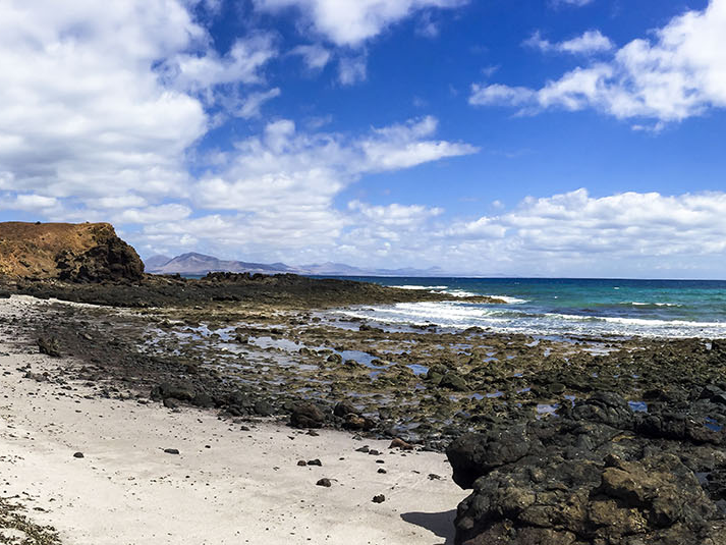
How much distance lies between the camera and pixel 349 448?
10970 mm

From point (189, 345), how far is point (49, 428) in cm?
1343

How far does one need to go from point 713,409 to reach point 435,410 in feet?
18.8

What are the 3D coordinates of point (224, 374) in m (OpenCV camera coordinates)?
(-3.34, 2.62, 18.93)

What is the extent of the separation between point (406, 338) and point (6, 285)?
120ft

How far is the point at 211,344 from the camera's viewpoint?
25570mm

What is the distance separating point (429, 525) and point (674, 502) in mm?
2765

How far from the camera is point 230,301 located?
53.5 metres

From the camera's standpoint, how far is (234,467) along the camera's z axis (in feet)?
32.2

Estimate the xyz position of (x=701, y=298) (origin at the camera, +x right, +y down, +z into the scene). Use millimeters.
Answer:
(34496, 2750, 65045)

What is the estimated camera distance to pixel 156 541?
6995 mm

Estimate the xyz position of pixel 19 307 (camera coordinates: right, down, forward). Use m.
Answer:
(-16.65, 1.76, 39.47)

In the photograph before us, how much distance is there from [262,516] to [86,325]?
25556mm

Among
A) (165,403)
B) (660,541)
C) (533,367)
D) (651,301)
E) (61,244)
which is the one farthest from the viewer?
(61,244)

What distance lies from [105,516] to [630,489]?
520 centimetres

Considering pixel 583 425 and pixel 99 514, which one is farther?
pixel 583 425

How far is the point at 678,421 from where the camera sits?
10.3 meters

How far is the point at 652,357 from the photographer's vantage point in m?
20.9

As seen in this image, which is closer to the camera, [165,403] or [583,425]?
[583,425]

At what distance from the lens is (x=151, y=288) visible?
57688mm

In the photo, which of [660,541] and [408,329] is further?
[408,329]

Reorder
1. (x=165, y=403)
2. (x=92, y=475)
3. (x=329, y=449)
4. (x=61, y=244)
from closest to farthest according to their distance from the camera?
(x=92, y=475) → (x=329, y=449) → (x=165, y=403) → (x=61, y=244)

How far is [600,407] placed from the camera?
470 inches
